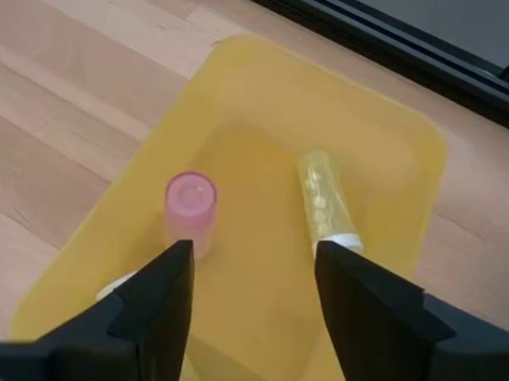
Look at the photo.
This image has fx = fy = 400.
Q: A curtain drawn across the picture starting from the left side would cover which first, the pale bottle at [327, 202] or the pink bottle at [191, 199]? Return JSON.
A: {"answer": "the pink bottle"}
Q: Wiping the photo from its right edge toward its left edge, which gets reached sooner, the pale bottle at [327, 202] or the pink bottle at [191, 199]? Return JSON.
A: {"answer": "the pale bottle"}
